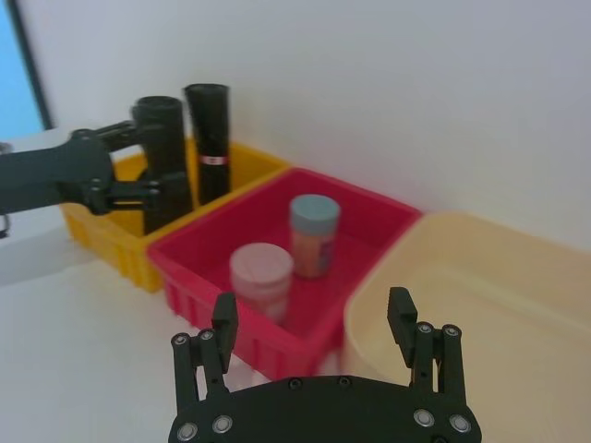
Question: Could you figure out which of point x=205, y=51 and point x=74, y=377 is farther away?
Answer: It would be point x=205, y=51.

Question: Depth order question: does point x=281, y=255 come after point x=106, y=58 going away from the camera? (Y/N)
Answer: N.

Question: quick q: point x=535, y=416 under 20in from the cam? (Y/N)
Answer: Y.

